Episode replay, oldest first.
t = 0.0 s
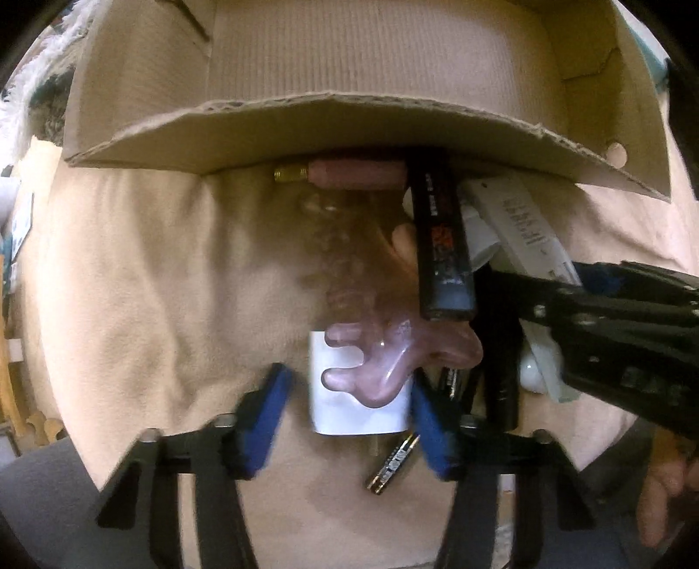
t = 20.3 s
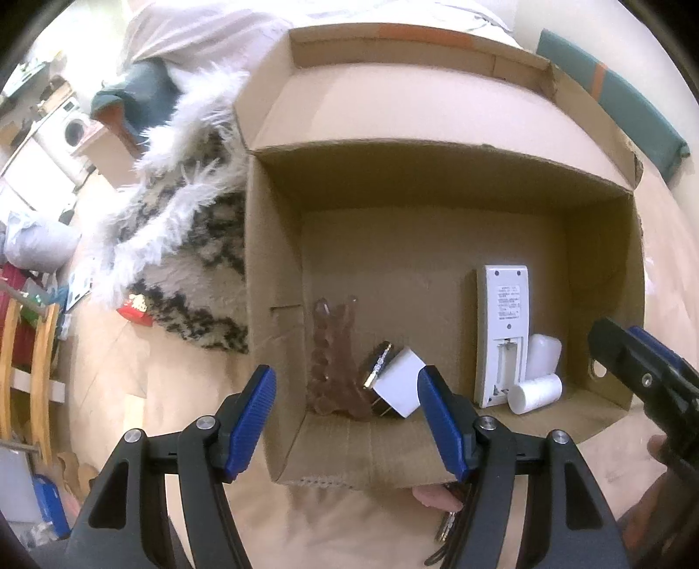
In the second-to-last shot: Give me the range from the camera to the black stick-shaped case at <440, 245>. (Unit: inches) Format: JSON {"answer_in": 3.2}
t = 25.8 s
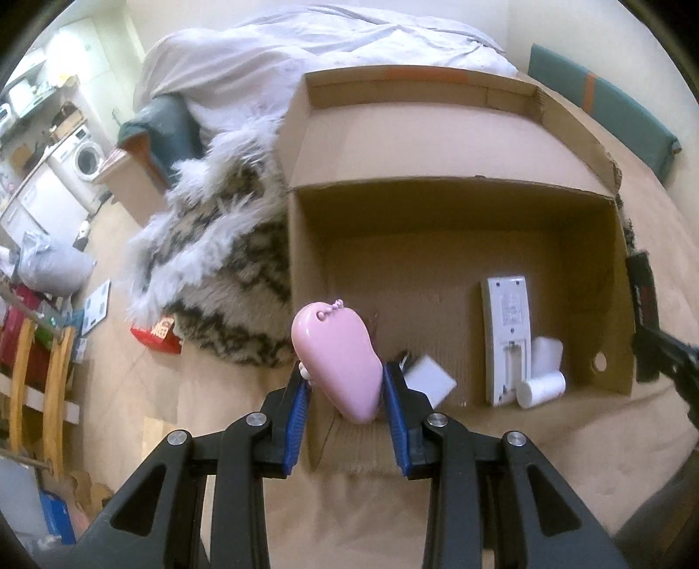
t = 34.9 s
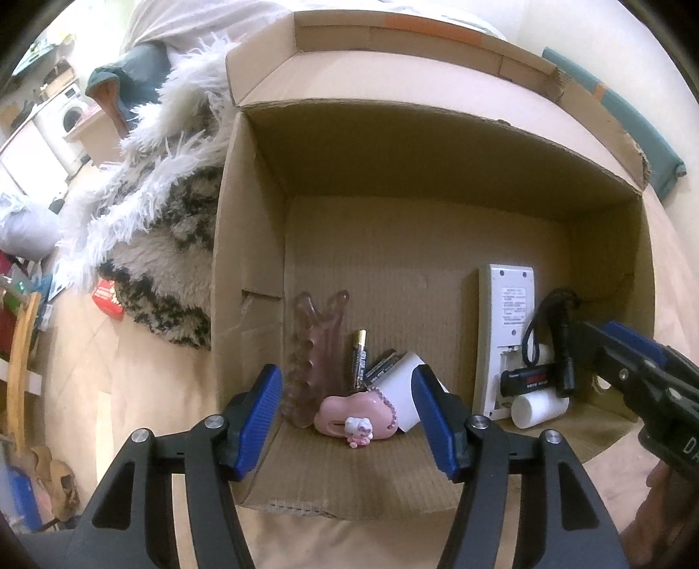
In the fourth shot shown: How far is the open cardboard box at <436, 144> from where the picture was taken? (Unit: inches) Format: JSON {"answer_in": 4.7}
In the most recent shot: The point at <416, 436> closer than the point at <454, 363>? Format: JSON {"answer": true}
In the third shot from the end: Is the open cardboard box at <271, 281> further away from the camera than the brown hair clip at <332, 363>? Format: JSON {"answer": false}
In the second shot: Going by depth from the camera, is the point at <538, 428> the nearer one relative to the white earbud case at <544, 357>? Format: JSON {"answer": true}
